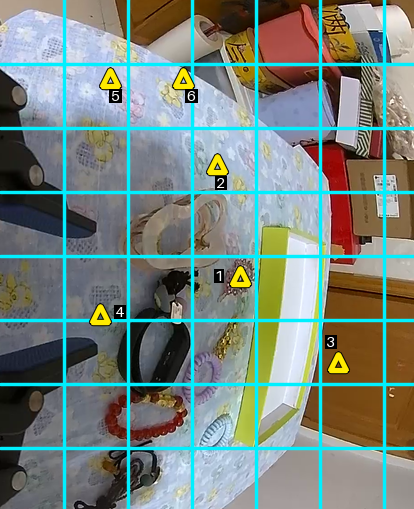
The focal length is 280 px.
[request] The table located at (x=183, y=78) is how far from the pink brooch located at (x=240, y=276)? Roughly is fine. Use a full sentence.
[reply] Measured point to point, the pink brooch located at (x=240, y=276) and the table located at (x=183, y=78) are 20 cm apart.
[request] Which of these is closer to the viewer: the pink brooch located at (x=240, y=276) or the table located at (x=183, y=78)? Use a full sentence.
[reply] The pink brooch located at (x=240, y=276) and the table located at (x=183, y=78) differ in depth, and the closer of them is the table.
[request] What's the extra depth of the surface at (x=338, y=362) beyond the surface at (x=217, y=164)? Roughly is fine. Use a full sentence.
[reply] The depth offset of the surface at (x=338, y=362) relative to the surface at (x=217, y=164) is 84 cm.
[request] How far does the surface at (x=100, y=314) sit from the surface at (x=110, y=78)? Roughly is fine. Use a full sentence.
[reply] distance from the surface at (x=110, y=78) to the surface at (x=100, y=314) is roughly 17 cm
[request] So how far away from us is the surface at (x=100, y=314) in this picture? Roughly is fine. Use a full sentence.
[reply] The distance between the lens and the surface at (x=100, y=314) is 17 cm.
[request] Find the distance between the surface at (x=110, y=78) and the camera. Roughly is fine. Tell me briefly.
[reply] The surface at (x=110, y=78) is at a depth of 17 cm.
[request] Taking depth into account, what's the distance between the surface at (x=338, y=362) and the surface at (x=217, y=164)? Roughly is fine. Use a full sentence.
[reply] As the crow flies, the surface at (x=338, y=362) to the surface at (x=217, y=164) is 117 cm.
